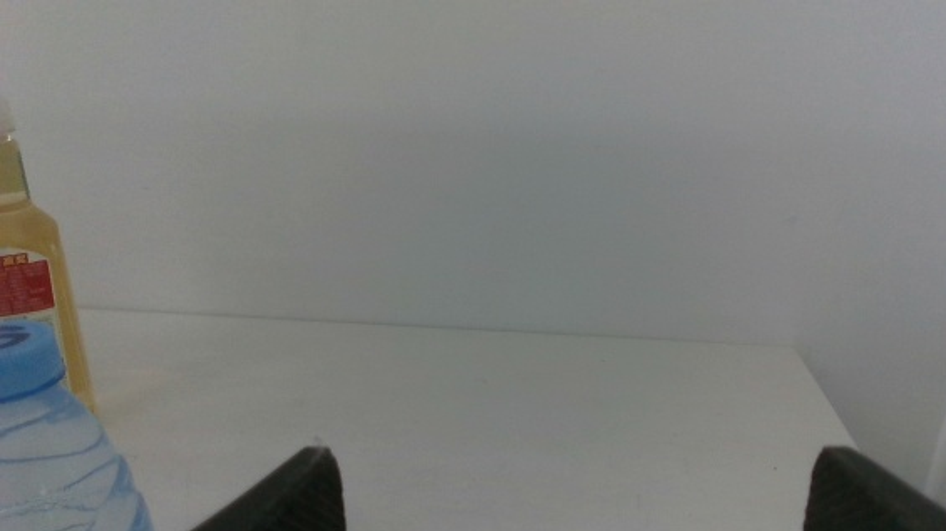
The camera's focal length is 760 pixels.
For the fingertips to be even with the bottle at (76, 525), the arm must advance 9.5 cm.
Looking through the wrist camera, the vertical separation between the gripper's forward line and the bottle at (76, 525) is 7.5 cm down.
The side offset from the fingertips to the bottle at (76, 525) works out to 14.9 cm to the left.
